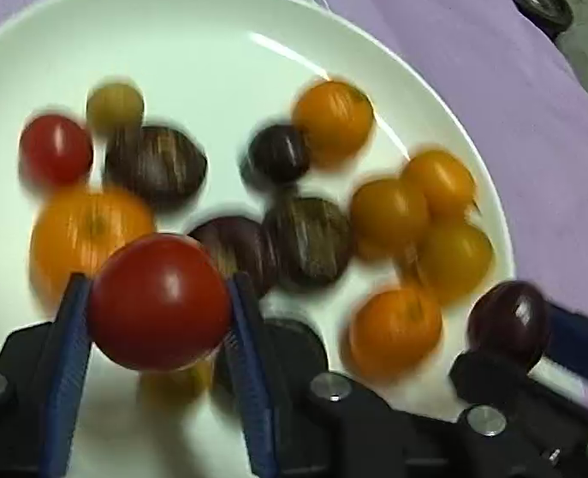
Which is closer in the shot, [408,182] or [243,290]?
[243,290]

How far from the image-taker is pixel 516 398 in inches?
4.87

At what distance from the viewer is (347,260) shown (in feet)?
0.685

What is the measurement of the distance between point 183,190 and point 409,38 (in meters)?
0.221

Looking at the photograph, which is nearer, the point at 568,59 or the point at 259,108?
the point at 259,108

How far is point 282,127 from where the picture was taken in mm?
220

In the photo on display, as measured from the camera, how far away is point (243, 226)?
187 millimetres

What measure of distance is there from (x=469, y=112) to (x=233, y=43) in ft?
0.533

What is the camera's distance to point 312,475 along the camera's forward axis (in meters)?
0.074

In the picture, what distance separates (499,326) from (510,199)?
188 mm

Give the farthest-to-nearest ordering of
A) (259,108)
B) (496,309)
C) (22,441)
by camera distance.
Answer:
1. (259,108)
2. (496,309)
3. (22,441)

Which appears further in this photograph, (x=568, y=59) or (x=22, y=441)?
(x=568, y=59)

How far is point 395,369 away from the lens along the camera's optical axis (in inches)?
7.84

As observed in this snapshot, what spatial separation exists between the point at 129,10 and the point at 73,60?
40 mm

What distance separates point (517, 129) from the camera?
33.7 centimetres

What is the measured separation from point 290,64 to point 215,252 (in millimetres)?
131

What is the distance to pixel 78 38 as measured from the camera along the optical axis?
21.3cm

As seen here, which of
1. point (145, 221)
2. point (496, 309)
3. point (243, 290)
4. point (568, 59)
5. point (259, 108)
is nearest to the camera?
point (243, 290)

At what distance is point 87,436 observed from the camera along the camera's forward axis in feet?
0.502

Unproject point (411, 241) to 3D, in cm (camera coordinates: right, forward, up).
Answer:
(5.1, 22.4, -0.2)

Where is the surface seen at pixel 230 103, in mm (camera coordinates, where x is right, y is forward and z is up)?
(-30, 248, 66)

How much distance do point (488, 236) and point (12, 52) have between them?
0.760 ft

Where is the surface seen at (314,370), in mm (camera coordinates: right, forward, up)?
(4, 92, -23)
